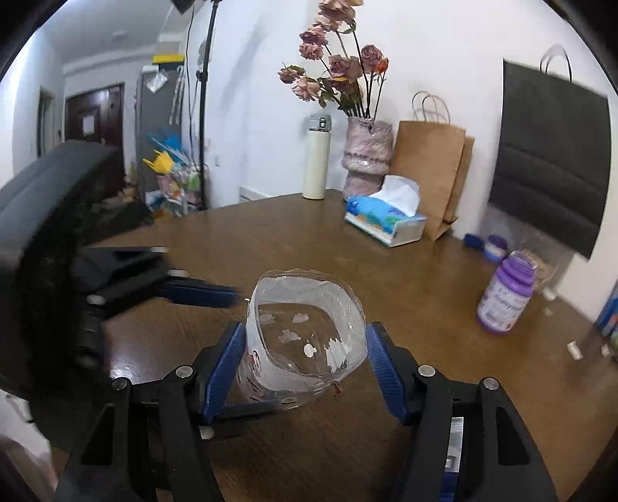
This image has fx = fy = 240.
* **range the white flask at (x=317, y=158) to the brown table at (x=406, y=286):** 415 mm
* **the brown table at (x=406, y=286) or the brown paper bag at (x=433, y=166) farther away:** The brown paper bag
* **distance from camera to the surface at (x=310, y=255):** 361 mm
* **the surface at (x=181, y=214) depth from viewpoint:** 1670 mm
* **the white flask at (x=317, y=158) distance from lens:** 573 mm
* **viewer distance to the tissue box at (x=386, y=220):** 396 mm
* **dist the tissue box at (x=386, y=220) to the brown paper bag at (x=433, y=166):** 200 mm
* **the purple jar at (x=504, y=297) vs the surface at (x=361, y=444) nearer camera:** The surface at (x=361, y=444)
